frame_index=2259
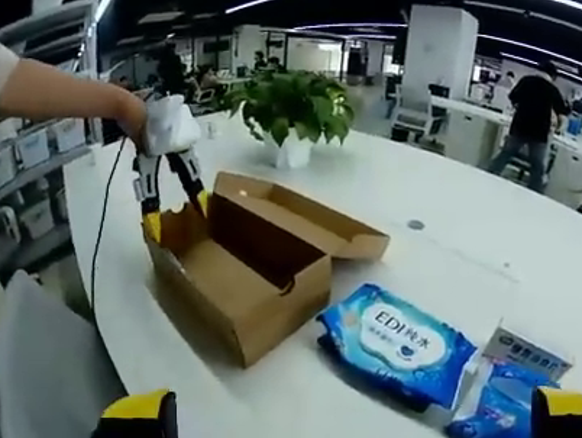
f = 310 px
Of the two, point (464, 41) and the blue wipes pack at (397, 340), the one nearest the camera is the blue wipes pack at (397, 340).
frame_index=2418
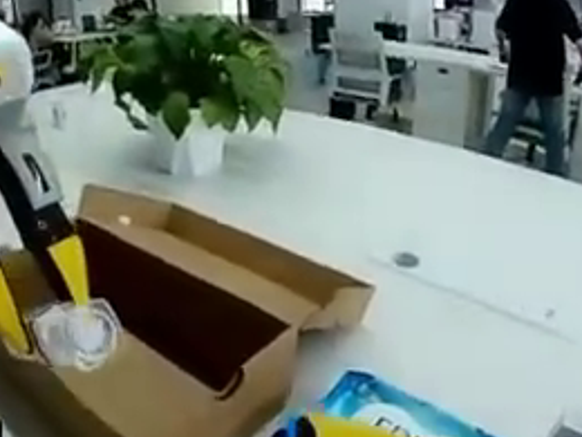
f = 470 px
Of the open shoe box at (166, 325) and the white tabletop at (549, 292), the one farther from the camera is the white tabletop.
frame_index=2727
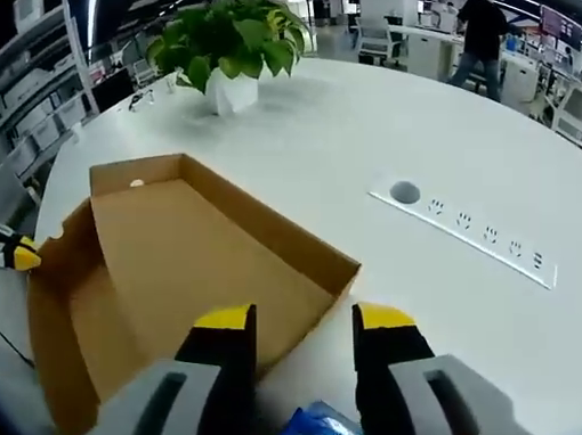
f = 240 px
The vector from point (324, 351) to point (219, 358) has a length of 14 cm.
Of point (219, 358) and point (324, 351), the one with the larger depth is point (324, 351).
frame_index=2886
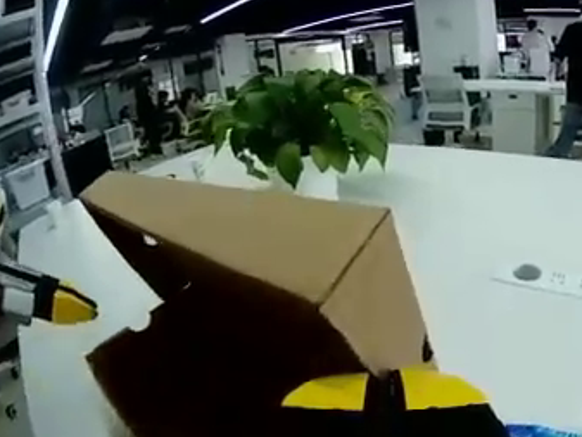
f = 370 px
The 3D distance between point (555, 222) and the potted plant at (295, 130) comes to 49 cm.
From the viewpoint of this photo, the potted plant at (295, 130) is 63 cm away.
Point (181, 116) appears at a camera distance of 567 cm.
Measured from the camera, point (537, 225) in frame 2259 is 61 cm away.
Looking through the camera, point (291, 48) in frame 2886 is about 569 cm away.
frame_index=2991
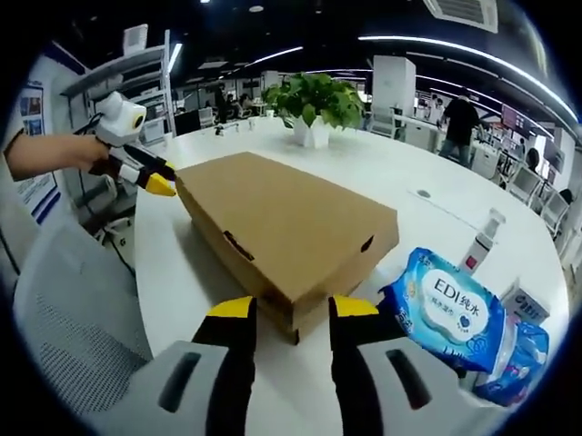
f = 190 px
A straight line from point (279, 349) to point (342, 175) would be 43 cm long.
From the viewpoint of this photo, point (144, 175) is 21 cm away.
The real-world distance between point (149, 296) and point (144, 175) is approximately 17 cm.
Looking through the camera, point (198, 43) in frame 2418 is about 73 cm away.
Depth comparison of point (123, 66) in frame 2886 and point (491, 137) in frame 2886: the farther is point (123, 66) in frame 2886.
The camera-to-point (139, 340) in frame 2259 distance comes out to 37 cm.
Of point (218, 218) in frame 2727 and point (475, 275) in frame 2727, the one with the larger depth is point (218, 218) in frame 2727.
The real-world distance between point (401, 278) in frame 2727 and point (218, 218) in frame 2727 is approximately 21 cm.
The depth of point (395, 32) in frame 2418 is 505 cm.
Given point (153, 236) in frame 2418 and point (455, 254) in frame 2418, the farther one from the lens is point (455, 254) in frame 2418.
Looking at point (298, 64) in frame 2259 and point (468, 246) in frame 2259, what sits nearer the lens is point (468, 246) in frame 2259.
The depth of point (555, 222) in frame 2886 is 50 cm.
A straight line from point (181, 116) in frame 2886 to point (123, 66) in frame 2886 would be 164 cm long.
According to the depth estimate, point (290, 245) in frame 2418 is 64 cm from the camera.
